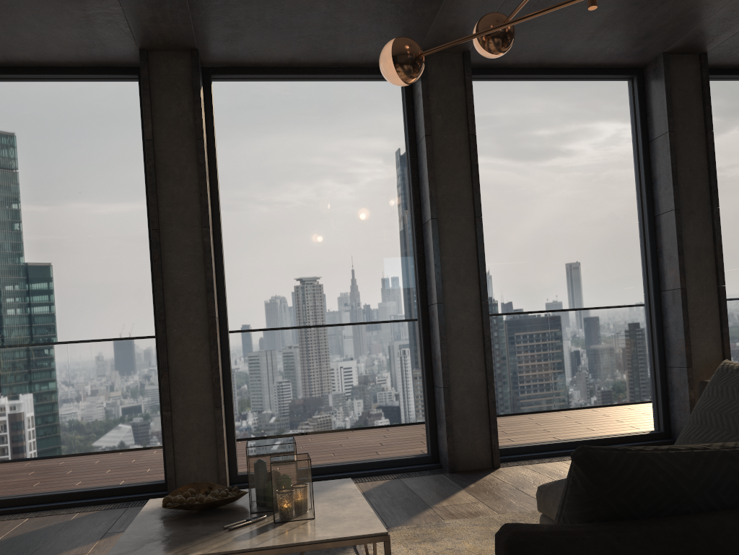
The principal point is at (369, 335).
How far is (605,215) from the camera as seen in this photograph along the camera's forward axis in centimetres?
507

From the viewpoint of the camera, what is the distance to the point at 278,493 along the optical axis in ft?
7.65

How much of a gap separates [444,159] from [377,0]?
3.82 feet

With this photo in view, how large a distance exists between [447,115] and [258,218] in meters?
1.56

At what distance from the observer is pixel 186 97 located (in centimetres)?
430

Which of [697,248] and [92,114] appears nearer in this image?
[92,114]

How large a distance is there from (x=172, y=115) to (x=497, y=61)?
2.42 meters

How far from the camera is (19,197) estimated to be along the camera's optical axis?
4358 mm

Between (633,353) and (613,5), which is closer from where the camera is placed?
(613,5)

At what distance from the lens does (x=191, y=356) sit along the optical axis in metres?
4.26

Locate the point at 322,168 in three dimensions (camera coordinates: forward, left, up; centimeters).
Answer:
(471, 34, 123)

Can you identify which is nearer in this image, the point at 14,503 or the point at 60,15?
the point at 60,15

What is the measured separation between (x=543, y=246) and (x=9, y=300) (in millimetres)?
3887

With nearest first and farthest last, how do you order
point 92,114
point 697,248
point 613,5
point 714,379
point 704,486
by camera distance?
point 704,486 < point 714,379 < point 613,5 < point 92,114 < point 697,248

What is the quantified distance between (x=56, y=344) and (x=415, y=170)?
9.31 feet

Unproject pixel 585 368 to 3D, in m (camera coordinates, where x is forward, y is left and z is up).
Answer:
(5.01, -1.70, -0.26)

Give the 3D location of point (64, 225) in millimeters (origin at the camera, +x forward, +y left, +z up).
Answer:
(4403, 2107, 765)

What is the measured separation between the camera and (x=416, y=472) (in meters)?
4.62

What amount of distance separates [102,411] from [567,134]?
4064 millimetres

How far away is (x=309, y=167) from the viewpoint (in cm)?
469

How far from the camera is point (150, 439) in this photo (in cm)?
446

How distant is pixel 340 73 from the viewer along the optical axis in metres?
4.71

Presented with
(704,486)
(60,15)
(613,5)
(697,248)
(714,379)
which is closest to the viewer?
(704,486)
